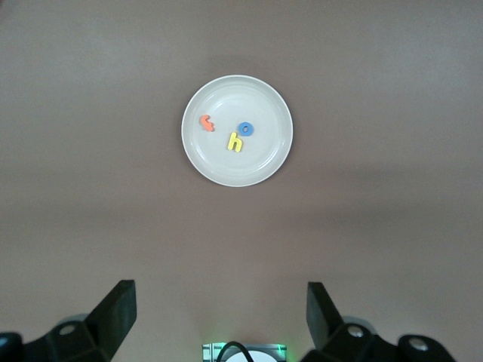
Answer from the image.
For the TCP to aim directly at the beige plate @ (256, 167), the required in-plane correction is 0.040 metres right and 0.043 metres up.
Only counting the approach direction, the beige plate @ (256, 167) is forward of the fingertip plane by 0.399 metres.
